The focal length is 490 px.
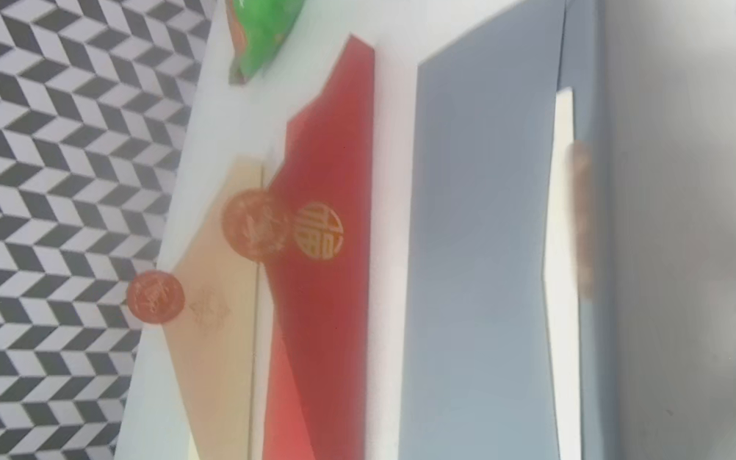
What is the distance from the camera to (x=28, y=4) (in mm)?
567

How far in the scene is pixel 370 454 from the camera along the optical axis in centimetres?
22.8

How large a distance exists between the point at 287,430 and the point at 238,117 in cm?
26.9

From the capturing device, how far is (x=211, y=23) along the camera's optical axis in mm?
641

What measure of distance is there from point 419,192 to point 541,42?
0.272ft

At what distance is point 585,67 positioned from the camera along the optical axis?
0.16 metres

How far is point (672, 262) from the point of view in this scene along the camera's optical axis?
12.0cm

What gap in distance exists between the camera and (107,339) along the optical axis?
629mm

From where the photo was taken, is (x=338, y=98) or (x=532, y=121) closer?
(x=532, y=121)

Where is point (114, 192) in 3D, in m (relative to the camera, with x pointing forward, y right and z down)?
(0.618, -0.254, -0.037)

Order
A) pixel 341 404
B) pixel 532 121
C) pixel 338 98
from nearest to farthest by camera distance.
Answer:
pixel 532 121, pixel 341 404, pixel 338 98

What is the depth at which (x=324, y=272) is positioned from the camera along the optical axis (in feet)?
0.79

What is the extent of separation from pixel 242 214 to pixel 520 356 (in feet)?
0.41

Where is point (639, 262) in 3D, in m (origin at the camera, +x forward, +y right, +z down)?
(0.128, 0.078, 0.009)

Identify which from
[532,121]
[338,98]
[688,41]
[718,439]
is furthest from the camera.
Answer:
[338,98]

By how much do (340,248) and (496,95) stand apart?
0.10 metres

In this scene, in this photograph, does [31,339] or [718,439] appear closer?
[718,439]

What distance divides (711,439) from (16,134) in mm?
631

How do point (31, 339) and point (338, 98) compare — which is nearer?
point (338, 98)

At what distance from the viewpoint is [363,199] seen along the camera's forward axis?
0.26 meters

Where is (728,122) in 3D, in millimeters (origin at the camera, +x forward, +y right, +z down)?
(111, 95, -27)

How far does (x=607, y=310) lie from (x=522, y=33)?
0.358 feet

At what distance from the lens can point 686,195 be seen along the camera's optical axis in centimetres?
11.9
